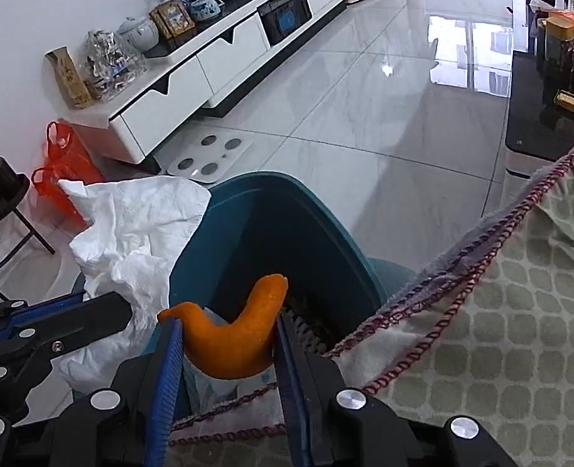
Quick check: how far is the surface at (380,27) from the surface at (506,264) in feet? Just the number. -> 7.5
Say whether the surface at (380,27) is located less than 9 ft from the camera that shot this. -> Yes
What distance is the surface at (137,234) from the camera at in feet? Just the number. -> 0.6
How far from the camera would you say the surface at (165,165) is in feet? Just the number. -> 5.1
